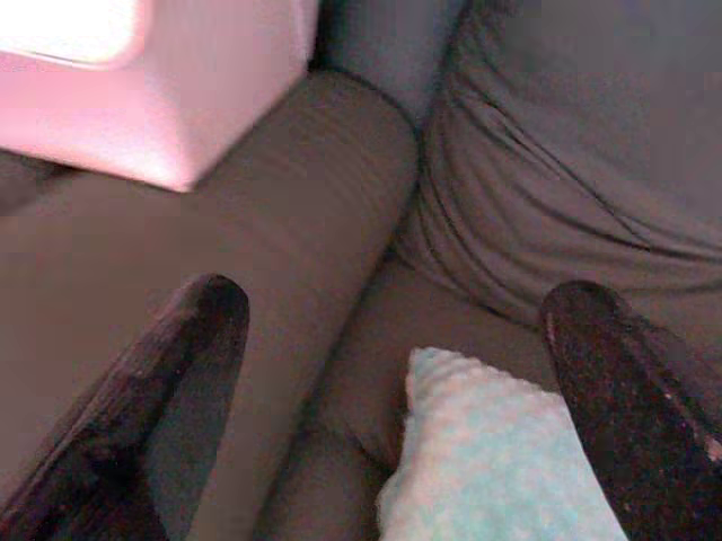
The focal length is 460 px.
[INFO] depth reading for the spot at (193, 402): 71 mm
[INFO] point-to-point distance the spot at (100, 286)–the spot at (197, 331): 234 mm
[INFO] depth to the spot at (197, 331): 77 mm
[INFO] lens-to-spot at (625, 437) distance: 72 mm
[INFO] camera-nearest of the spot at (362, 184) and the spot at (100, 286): the spot at (100, 286)
